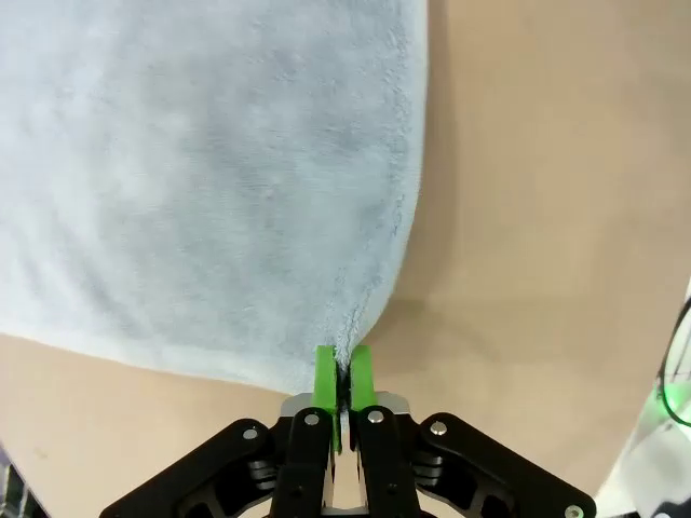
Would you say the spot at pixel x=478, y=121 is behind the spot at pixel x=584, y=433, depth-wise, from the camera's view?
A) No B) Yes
A)
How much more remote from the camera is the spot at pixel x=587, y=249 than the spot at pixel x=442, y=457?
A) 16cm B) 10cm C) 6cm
C)
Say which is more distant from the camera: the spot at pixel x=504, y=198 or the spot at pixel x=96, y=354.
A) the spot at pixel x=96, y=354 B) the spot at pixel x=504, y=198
A)
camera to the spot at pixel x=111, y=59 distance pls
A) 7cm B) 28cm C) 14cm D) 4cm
C)
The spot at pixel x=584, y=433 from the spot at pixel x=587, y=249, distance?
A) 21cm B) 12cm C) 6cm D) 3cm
B)
